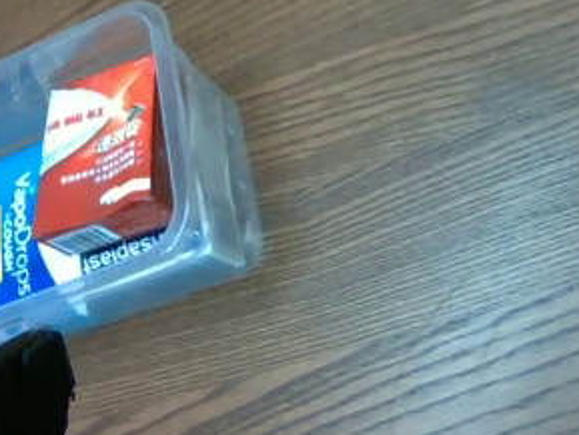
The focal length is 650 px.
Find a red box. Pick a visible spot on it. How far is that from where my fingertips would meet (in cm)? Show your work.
Where the fingertips would meet: at (367, 368), depth ≈ 9.5 cm
Red box: at (105, 201), depth ≈ 31.0 cm
Ahead = object depth - fingertip depth = 31.0 - 9.5 = 21.5 cm
Right of the fingertips ≈ -12.6 cm
Down from the fingertips ≈ -0.1 cm
Distance = √(ahead² + right² + down²) = √(21.5² + (-12.6)² + (-0.1)²) = 24.9 cm
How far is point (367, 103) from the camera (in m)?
0.377
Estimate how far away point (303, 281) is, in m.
0.353
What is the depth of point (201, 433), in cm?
34.1
